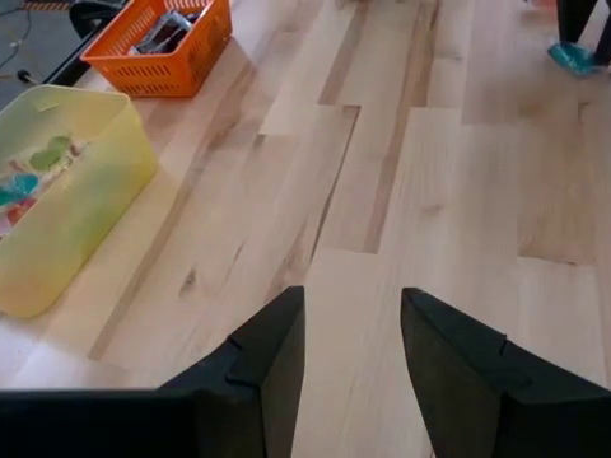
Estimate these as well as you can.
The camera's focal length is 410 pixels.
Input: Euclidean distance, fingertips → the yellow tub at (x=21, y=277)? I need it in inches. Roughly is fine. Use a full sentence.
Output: The distance separating the yellow tub at (x=21, y=277) from the fingertips is 11 in.
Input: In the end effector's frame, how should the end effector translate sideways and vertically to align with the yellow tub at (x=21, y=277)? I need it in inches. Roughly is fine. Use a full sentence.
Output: In the gripper's own frame, pointing the fingers straight at the yellow tub at (x=21, y=277) calls for a shift of 8 in left and 3 in down.
